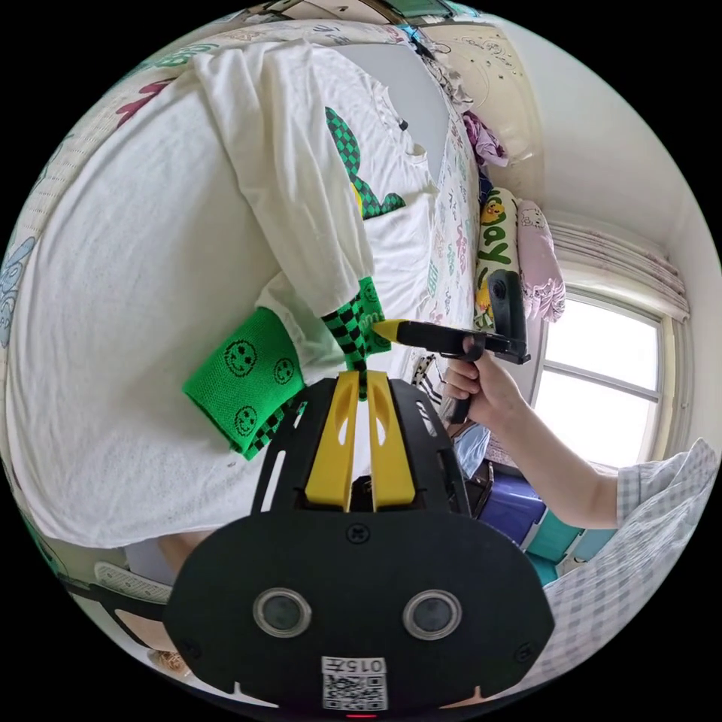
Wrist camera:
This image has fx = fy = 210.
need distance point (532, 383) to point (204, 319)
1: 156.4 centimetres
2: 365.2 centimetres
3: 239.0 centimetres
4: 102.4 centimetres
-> 1
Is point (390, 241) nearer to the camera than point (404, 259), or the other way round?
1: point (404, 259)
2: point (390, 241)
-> 2
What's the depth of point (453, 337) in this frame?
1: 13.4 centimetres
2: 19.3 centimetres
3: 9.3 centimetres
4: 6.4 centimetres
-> 2
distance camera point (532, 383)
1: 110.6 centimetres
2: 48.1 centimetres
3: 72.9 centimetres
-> 1
